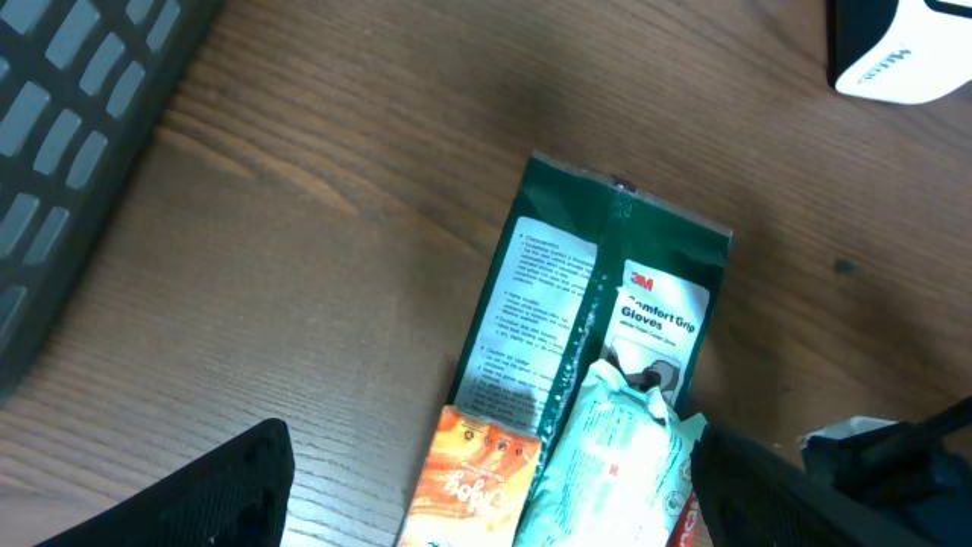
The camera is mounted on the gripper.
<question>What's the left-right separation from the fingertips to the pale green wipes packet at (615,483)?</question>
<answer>From here, 6.4 cm to the right.</answer>
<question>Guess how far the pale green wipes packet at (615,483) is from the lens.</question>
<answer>That's 24.5 cm.</answer>
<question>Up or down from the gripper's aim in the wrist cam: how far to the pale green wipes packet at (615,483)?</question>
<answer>13.0 cm down in the tool frame.</answer>
